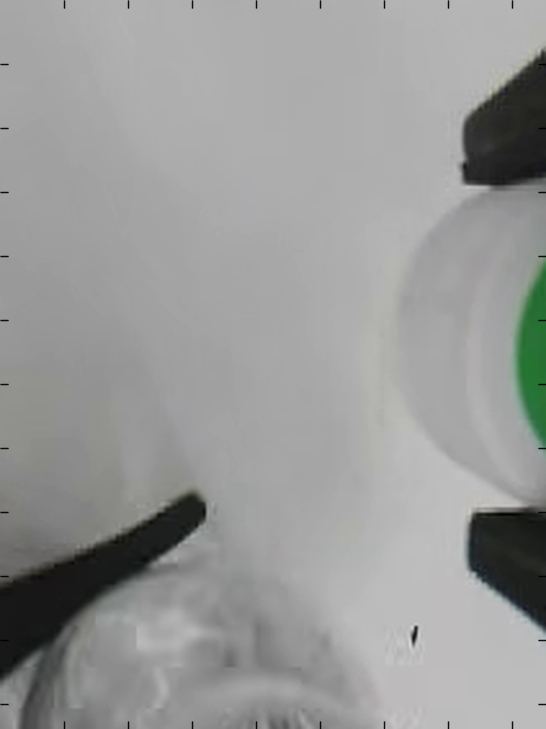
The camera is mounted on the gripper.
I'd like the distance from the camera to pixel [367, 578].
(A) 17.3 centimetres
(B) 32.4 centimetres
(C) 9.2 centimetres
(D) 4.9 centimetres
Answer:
(B)
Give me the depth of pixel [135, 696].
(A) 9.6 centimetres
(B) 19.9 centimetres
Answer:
(B)
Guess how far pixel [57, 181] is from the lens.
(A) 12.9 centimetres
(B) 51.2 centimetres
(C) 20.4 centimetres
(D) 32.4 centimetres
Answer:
(D)
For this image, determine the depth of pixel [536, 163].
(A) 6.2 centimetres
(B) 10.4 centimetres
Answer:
(B)
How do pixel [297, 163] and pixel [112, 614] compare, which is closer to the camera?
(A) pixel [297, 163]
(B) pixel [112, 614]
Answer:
(B)
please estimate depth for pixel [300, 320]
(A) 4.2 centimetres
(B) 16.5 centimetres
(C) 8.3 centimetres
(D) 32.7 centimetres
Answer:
(D)
